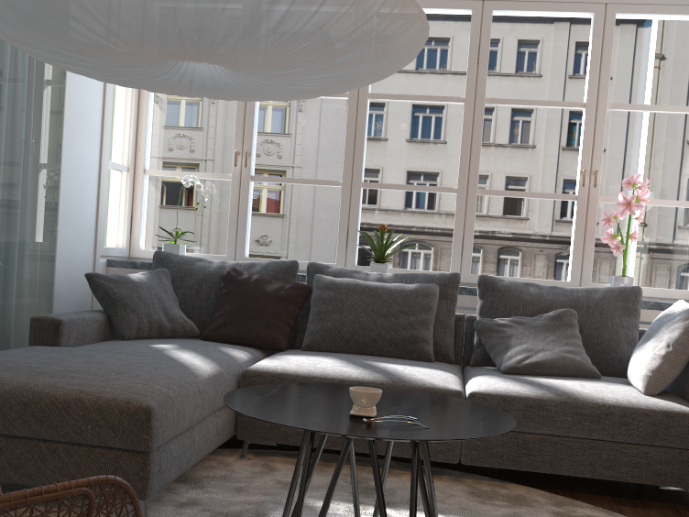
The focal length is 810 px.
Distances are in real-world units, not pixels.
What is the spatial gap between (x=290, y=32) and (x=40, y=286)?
2.39m

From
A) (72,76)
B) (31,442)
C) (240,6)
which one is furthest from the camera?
(72,76)

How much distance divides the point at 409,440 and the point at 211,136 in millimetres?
63517

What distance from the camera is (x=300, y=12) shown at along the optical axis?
2.13 meters

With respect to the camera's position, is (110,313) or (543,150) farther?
(543,150)

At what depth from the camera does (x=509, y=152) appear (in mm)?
58097

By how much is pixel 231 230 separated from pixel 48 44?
2.63 m

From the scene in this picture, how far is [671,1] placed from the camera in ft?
15.4

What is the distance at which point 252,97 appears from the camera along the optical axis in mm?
2906

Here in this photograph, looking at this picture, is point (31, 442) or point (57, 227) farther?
point (57, 227)

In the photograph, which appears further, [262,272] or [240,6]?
[262,272]

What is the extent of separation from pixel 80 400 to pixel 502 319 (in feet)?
7.28

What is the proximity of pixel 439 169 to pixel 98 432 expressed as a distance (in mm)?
58372

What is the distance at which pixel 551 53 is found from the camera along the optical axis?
187 ft

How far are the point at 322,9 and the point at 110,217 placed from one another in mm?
36089

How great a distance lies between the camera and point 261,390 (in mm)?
2495

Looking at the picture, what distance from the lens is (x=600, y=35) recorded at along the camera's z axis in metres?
4.75

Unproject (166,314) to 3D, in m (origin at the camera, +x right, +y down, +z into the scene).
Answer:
(-0.90, 0.29, 4.08)

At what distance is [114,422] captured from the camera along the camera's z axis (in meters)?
2.47

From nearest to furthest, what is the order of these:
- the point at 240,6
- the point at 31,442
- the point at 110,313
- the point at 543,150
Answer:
the point at 240,6
the point at 31,442
the point at 110,313
the point at 543,150

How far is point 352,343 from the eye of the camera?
13.1ft

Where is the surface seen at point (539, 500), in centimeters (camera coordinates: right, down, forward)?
(77, 96, 317)

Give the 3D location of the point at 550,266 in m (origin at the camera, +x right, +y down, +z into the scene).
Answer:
(14.22, 0.57, 56.52)
